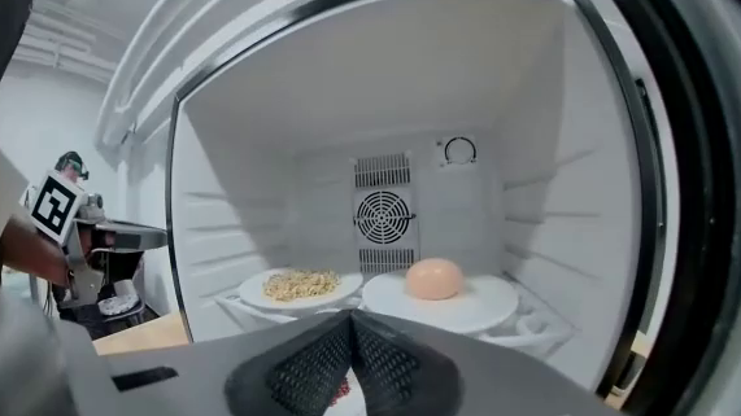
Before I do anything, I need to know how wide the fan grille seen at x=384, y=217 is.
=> The fan grille seen at x=384, y=217: about 8.1 cm.
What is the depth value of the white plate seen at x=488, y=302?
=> Somewhere near 16.4 cm.
